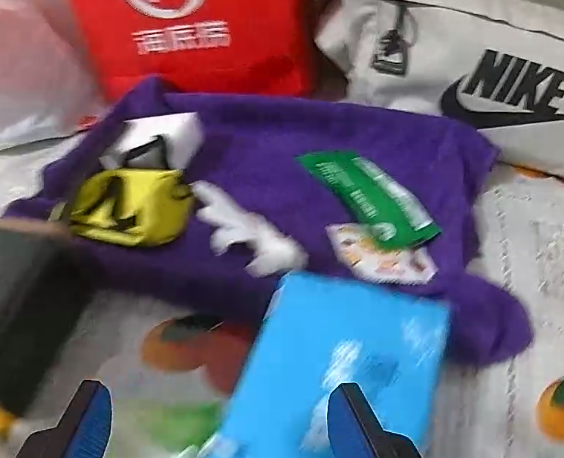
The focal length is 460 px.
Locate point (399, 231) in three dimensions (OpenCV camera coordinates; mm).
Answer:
(81, 1, 310)

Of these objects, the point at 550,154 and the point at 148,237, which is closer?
the point at 148,237

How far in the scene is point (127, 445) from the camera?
0.200 metres

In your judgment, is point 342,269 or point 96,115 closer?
point 342,269

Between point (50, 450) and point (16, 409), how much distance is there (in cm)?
20.7

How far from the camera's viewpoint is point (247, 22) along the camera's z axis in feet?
1.288

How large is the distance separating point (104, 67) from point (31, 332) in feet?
1.060

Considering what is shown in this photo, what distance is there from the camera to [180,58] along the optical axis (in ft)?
1.407

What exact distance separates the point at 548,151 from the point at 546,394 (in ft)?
0.701

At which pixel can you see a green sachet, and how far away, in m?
(367,197), 0.336 m

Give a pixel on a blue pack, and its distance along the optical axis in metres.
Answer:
(315, 423), 0.173 metres

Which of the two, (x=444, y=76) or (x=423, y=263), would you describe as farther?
(x=444, y=76)

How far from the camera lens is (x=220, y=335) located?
0.278 metres

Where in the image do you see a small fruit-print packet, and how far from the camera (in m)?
[382,252], 0.294 m

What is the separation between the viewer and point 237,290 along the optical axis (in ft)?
0.871

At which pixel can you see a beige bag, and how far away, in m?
[516, 67], 0.320 m

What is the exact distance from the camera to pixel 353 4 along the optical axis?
1.219ft

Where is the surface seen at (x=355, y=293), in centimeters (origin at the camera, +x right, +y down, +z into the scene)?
(3.6, 3.1, 21.9)

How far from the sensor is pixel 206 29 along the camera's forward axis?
402 millimetres

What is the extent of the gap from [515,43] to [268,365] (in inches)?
12.31

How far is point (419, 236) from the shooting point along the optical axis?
307 millimetres
